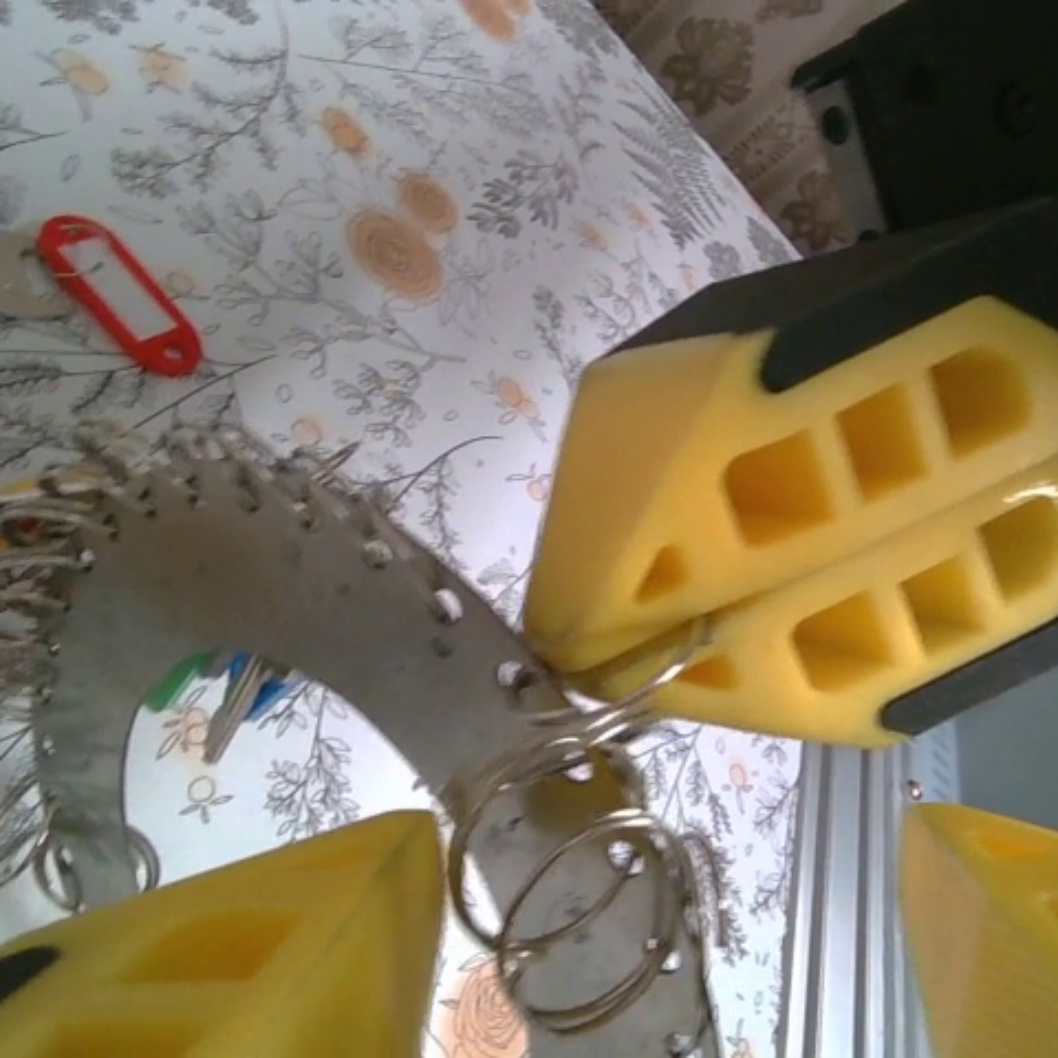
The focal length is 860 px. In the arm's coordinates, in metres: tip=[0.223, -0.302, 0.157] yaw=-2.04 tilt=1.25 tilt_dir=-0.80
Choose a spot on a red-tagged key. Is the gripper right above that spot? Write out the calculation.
Red-tagged key: at (115, 287)
Going straight down, the gripper lands at: (672, 844)
Gap right in the picture ≈ -0.076 m
Gap up in the picture ≈ 0.165 m
Picture right, in the arm's axes = (cos(yaw), sin(yaw)) = (cos(-2.04), sin(-2.04)) = (-0.452, -0.892)
Picture up, in the arm's axes = (-sin(yaw), cos(yaw)) = (0.892, -0.452)
Move = gap right · picture right + gap up · picture up = -0.076 · (-0.452, -0.892) + 0.165 · (0.892, -0.452) = (0.182, -0.007) m
Target = tip + move = (0.223, -0.302) + (0.182, -0.007) = (0.405, -0.309) m
Distance to move = √(0.182² + (-0.007)²) = 0.182 m
Lined up (within 0.02 m)? 0.182 ≥ 0.02, so no
